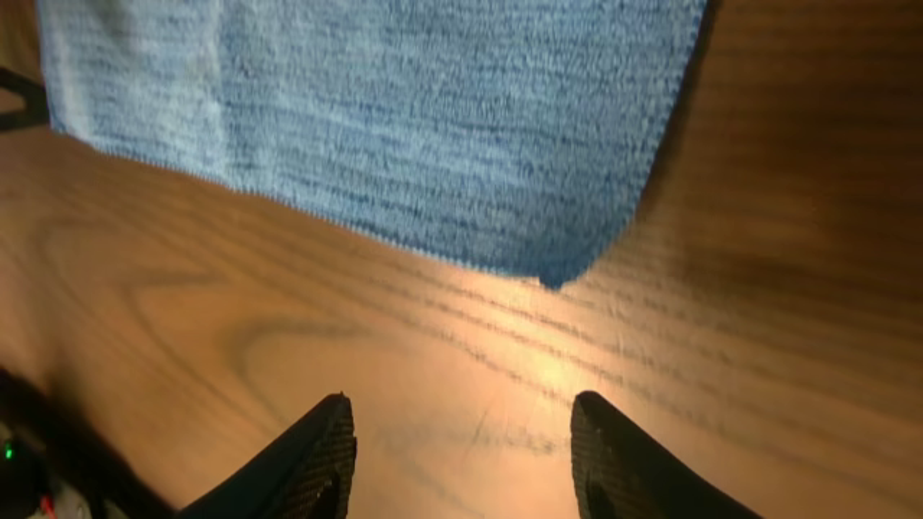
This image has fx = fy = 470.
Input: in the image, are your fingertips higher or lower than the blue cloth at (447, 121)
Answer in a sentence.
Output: In the image, the fingertips appear lower than the blue cloth at (447, 121).
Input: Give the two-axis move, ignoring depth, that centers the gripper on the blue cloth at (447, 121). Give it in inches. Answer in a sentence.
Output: Lining the jaws up with the blue cloth requires a translation of 0.1 in to the left and 2.0 in up.
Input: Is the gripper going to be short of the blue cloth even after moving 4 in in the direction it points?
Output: no
